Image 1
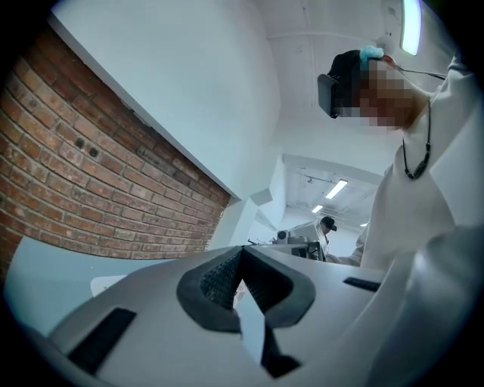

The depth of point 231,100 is 0.69 meters.
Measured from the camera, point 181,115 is 0.43 meters away.
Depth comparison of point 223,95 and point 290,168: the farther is point 290,168.
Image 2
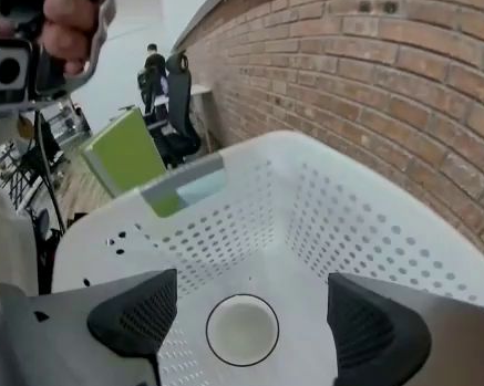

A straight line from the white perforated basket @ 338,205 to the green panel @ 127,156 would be 0.31 meters long.
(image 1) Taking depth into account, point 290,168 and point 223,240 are 2.82 meters apart.
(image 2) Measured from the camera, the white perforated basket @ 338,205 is 0.15 meters away.
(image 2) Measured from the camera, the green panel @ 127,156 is 0.25 meters away.
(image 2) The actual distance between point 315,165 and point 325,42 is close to 0.52 meters.
